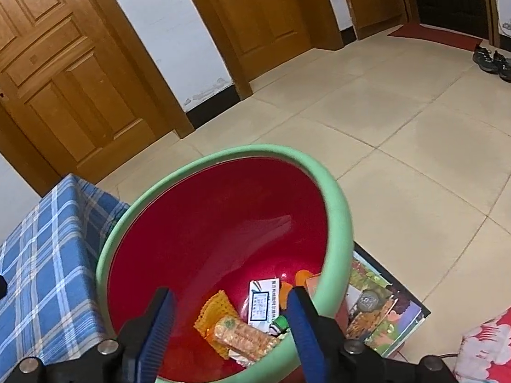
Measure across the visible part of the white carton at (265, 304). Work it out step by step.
Real span ≈ 4.9 cm
Opposite edges: (247, 304), (279, 305)
Span in pixels = √((279 − 247)² + (305 − 304)²) = 32 px
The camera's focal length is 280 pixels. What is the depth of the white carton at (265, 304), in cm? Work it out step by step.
Distance from the camera = focal length × real span / span in pixels = 280 × 4.9 / 32 = 42.9 cm
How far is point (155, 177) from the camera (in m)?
1.464
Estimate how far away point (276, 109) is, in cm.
141.8
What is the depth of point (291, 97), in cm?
144.3
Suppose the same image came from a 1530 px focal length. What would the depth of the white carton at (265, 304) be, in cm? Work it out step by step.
Distance from the camera = focal length × real span / span in pixels = 1530 × 4.9 / 32 = 234.3 cm
